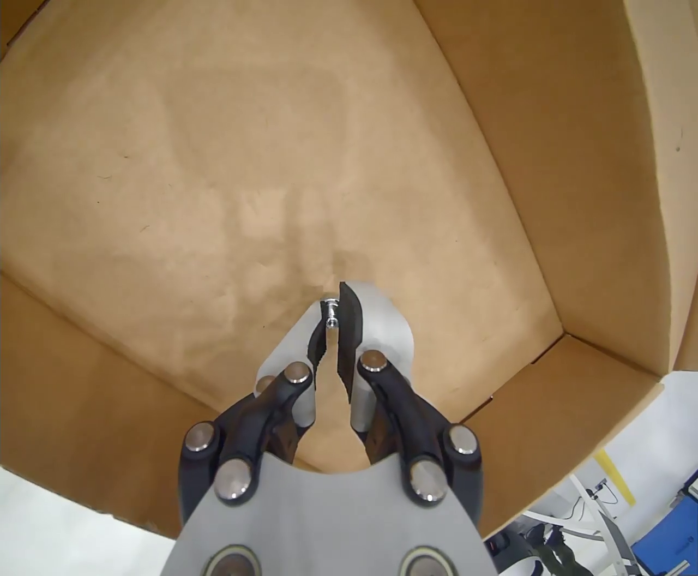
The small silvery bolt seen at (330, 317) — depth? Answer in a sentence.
Measured from the camera, the small silvery bolt seen at (330, 317) is 12.1 centimeters away.
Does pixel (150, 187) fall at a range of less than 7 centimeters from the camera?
no
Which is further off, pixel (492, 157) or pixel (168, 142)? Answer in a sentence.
Of pixel (492, 157) and pixel (168, 142), the more remote from the camera is pixel (492, 157).
